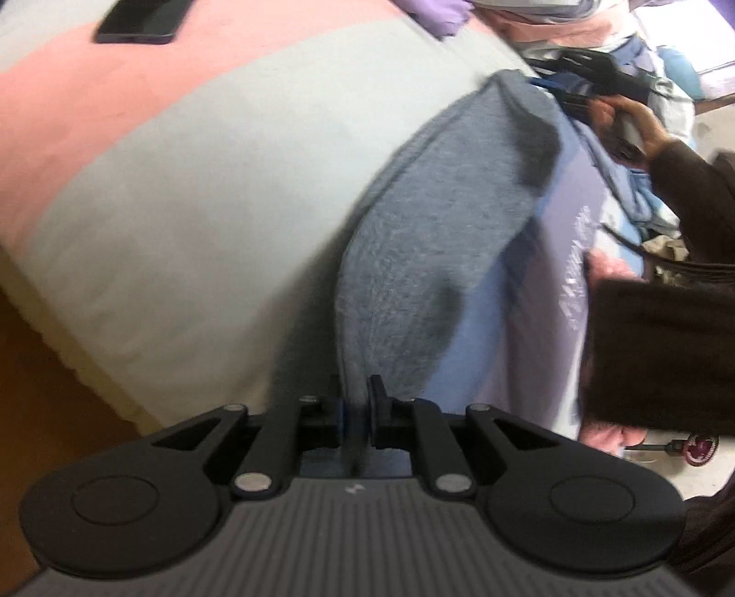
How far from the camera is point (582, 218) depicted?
0.623 meters

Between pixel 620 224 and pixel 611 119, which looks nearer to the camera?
pixel 611 119

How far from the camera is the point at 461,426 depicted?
91 mm

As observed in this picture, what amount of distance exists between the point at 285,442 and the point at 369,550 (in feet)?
0.126

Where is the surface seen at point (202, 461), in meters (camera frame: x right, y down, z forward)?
(-0.033, 0.035, 0.063)

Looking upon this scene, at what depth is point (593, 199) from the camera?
0.698 metres

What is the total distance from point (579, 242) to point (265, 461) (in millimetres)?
711

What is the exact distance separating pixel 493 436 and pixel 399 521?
1.50 inches

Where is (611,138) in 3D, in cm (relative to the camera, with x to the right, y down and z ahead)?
(32.1, -20.1, 30.0)

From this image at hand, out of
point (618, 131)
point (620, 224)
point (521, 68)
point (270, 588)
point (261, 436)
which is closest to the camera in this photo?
point (270, 588)

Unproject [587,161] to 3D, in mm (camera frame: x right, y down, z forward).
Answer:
(651, -387, 734)

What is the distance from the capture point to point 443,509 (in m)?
0.052

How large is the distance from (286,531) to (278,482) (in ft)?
0.046

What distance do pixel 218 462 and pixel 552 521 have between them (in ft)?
0.234

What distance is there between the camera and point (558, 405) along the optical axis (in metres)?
0.392

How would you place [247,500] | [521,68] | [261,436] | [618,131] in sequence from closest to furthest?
1. [247,500]
2. [261,436]
3. [618,131]
4. [521,68]

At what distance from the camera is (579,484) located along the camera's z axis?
0.051m

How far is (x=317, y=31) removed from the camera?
30.7 centimetres

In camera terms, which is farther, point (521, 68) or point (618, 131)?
point (521, 68)

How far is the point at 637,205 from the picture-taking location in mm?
821

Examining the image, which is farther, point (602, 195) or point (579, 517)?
point (602, 195)

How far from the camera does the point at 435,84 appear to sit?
40.0cm

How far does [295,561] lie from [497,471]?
0.163 feet
